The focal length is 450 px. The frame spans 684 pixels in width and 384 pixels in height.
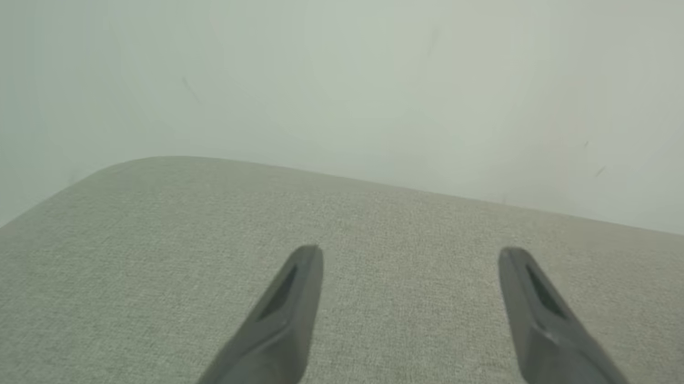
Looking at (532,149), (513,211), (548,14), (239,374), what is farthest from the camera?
(532,149)

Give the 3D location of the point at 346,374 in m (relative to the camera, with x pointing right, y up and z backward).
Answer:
(0.002, -0.097, -0.226)

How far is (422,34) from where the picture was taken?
572mm

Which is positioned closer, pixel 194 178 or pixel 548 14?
pixel 194 178

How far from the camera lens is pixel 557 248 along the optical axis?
1.169 feet

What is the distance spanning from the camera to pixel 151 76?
658 mm

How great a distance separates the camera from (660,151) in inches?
22.33

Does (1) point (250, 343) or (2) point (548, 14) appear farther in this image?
(2) point (548, 14)

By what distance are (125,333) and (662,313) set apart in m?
0.350

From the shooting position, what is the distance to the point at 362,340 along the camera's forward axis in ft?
0.810

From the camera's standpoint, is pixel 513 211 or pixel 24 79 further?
pixel 24 79

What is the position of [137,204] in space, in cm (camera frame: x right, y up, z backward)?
(-17.0, -1.2, -39.1)

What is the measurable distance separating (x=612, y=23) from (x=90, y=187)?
601 mm

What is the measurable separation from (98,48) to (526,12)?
565mm

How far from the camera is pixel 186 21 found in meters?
0.621

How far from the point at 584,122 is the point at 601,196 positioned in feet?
0.385

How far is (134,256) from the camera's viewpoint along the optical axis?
31.9cm

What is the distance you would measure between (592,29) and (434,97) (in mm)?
210

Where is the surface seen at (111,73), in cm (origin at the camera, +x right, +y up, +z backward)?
(-31.7, 16.2, -66.7)

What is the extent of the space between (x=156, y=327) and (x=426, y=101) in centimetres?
45.5

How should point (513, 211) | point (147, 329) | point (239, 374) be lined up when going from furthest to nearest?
1. point (513, 211)
2. point (147, 329)
3. point (239, 374)

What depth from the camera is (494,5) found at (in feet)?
1.784

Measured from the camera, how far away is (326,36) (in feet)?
1.951
